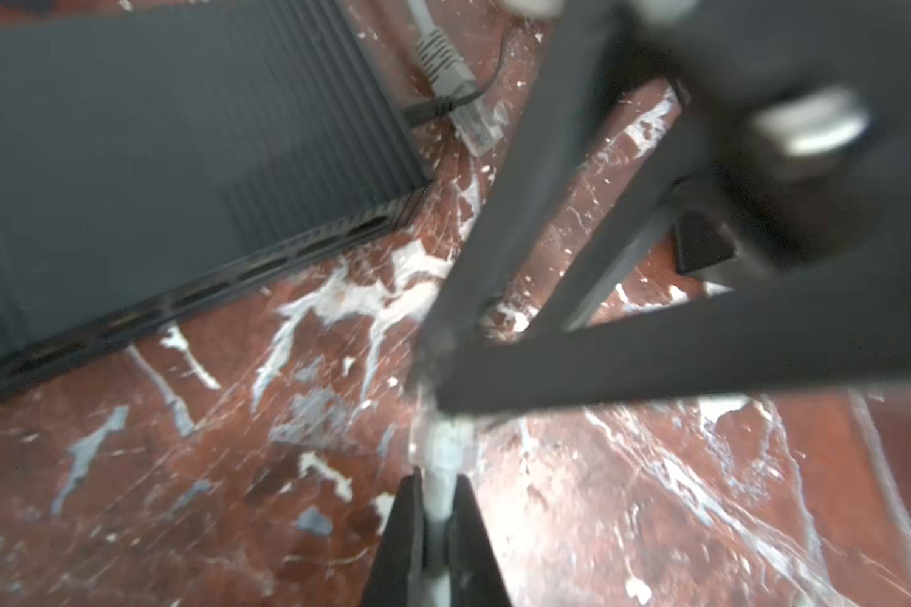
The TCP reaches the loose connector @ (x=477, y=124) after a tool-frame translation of 1.6 centimeters right, 6.5 centimeters up and 8.7 centimeters forward.
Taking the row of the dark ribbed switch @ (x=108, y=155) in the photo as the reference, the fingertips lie below it.
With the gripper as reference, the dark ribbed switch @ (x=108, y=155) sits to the left.
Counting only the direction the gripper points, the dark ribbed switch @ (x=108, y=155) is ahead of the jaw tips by 2.7 centimeters.
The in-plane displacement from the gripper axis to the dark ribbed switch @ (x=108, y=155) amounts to 6.8 centimeters left and 6.8 centimeters up.
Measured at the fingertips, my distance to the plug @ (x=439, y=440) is 2.1 centimeters.
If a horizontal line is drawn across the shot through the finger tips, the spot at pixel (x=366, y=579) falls below it.
